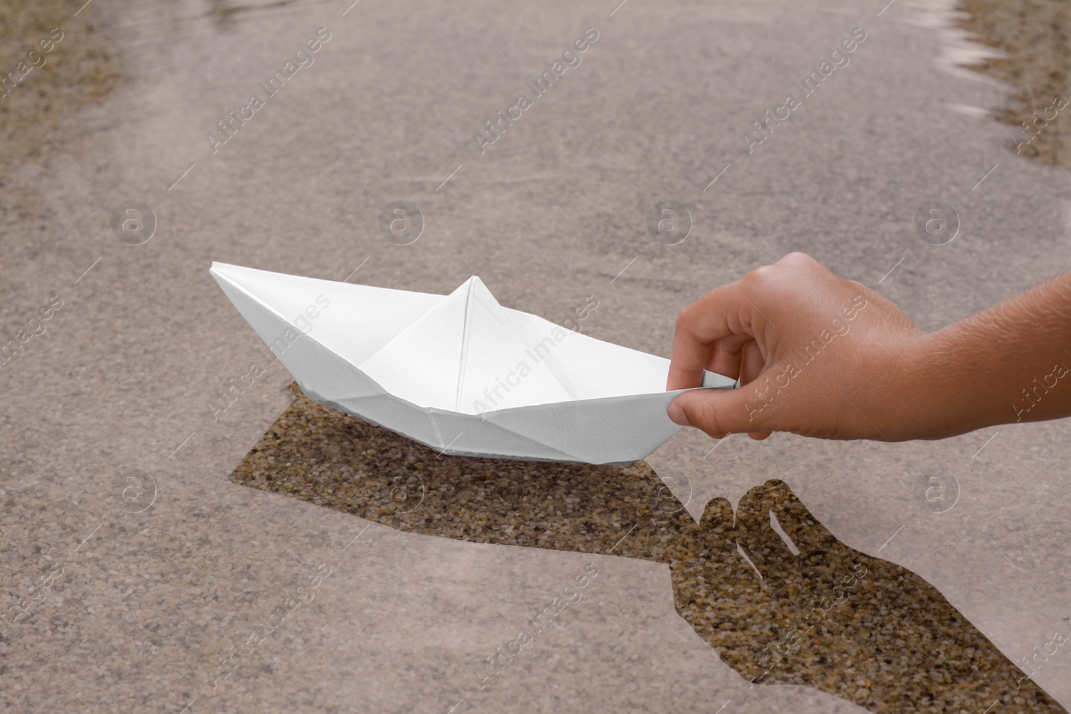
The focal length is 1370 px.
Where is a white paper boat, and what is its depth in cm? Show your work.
Pixel: (460, 369)
Endpoints: (211, 271), (678, 429)
Span in the image = √((678 - 211)² + (429 - 271)²) = 493 px
Actual span ≈ 20.0 cm
Distance = focal length · actual span / span in the image = 1370 · 20.0 / 493 = 55.6 cm
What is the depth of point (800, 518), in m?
0.556
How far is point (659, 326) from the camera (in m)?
0.664
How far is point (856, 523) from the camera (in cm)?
55.6
